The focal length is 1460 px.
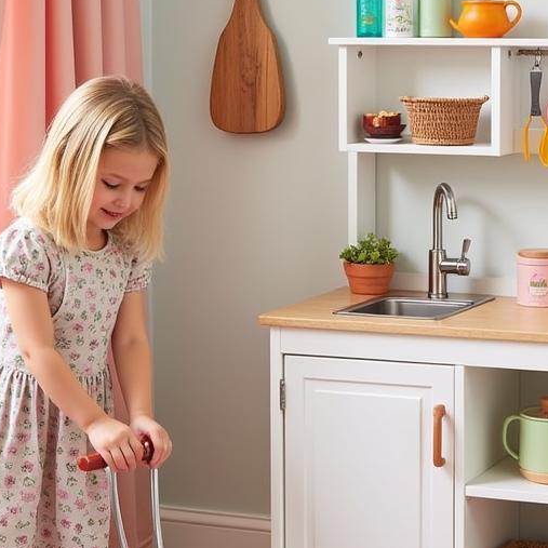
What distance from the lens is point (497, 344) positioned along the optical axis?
285cm

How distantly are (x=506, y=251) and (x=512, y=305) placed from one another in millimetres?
205

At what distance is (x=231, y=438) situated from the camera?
369 cm

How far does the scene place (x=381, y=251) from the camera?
331 centimetres

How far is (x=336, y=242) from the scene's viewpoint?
3.53m

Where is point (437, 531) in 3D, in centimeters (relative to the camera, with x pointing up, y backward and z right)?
(-52, -293, 33)

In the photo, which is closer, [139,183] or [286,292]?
[139,183]

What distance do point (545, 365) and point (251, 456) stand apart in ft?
3.50

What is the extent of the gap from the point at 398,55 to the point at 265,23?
0.34 m

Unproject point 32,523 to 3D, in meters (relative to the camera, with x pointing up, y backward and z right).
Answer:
(-0.48, -2.86, -0.46)

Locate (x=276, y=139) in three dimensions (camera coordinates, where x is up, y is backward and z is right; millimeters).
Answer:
(326, -3565, 6)

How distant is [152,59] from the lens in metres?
3.69

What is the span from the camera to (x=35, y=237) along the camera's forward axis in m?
2.76

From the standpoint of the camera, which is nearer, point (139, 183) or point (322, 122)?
point (139, 183)

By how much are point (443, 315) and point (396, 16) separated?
26.7 inches

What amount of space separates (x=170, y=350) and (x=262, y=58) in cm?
78

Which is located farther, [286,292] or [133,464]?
[286,292]

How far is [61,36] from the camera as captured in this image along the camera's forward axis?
3.16m

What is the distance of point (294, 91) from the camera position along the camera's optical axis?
11.6 ft

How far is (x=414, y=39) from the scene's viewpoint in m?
3.21

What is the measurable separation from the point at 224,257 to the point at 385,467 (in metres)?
0.89
